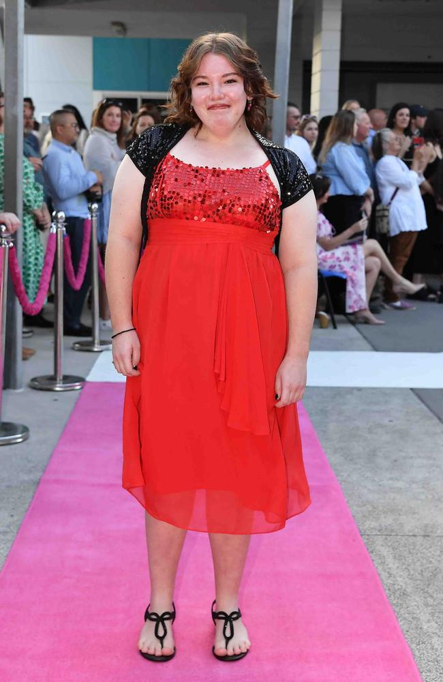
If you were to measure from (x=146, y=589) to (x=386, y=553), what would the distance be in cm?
94

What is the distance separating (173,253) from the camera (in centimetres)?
233

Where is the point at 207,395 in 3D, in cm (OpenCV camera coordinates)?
(-4, 15, 237)

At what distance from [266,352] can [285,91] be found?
4.37 meters

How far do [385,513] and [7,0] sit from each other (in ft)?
12.0

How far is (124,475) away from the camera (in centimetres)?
247

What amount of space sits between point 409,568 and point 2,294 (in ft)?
7.87

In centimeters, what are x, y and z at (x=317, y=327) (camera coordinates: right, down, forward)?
(87, -13, 816)

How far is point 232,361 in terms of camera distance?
2350 millimetres

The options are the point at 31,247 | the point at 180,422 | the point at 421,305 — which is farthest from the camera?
the point at 421,305

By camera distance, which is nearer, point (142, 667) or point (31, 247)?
point (142, 667)

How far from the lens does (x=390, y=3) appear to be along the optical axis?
16.1 m

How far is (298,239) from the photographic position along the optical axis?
2.42 meters

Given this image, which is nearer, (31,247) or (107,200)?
(31,247)

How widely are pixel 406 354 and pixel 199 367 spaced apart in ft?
16.1

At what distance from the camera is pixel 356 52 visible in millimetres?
17984

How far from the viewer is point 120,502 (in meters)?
3.75

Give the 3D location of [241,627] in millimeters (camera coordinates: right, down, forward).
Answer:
(59, 838, 2611)

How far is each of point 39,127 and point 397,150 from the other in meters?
5.47

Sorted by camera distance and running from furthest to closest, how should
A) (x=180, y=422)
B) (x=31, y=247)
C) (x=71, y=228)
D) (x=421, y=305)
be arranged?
1. (x=421, y=305)
2. (x=71, y=228)
3. (x=31, y=247)
4. (x=180, y=422)

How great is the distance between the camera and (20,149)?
5.47 meters

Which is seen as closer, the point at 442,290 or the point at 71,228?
the point at 71,228

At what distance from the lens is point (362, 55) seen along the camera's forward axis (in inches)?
709
